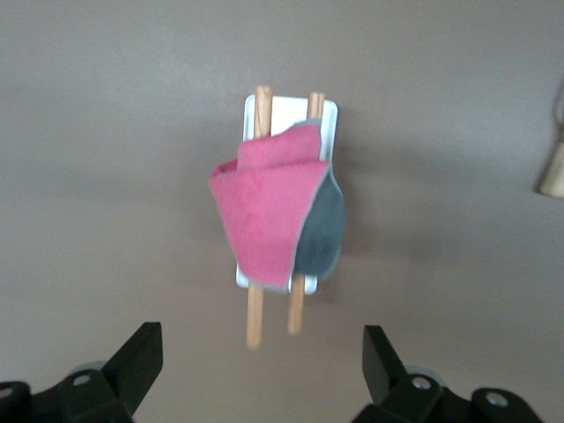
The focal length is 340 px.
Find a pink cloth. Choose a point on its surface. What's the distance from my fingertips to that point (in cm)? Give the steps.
Where the fingertips would meet: pixel (263, 344), depth ≈ 16.4 cm
Pink cloth: pixel (265, 189), depth ≈ 28.7 cm
Forward = object depth − fingertip depth = 28.7 − 16.4 = 12.3 cm
Right of the fingertips ≈ -0.6 cm
Down from the fingertips ≈ -8.4 cm
Total distance = √(forward² + right² + down²) = √(12.3² + (-0.6)² + (-8.4)²) = 14.9 cm
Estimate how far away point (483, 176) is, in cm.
40.7
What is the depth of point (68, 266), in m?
0.47
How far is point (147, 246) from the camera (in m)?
0.46
